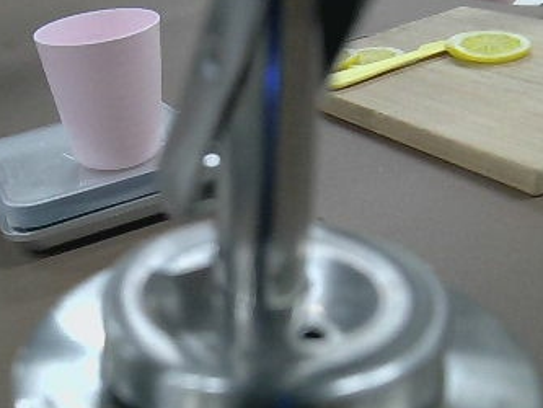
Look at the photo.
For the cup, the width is 2.6 inches.
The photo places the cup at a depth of 16.6 inches.
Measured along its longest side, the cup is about 4.1 inches.
